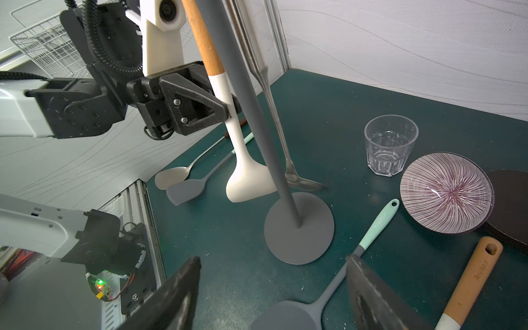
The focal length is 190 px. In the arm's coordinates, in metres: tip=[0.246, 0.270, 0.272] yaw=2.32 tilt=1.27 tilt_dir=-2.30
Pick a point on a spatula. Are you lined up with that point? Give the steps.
Spatula: pixel (292, 315)
Spot straight below the gripper: (324, 329)
Error right in the image ~ -0.045 m
Error up in the image ~ 0.017 m
Image right, in the arm's axes = (cos(yaw), sin(yaw)) = (cos(2.32), sin(2.32)) = (-0.681, 0.732)
Image up, in the arm's axes = (-sin(yaw), cos(yaw)) = (-0.732, -0.681)
Move = error right * image right + error up * image up = -0.045 * (-0.681, 0.732) + 0.017 * (-0.732, -0.681) = (0.018, -0.045) m
Target = tip + move = (0.246, 0.270) + (0.018, -0.045) = (0.264, 0.225) m
Length of the move = sqrt(0.018**2 + (-0.045)**2) = 0.048 m
Lined up (within 0.02 m)? 0.048 >= 0.02, so no
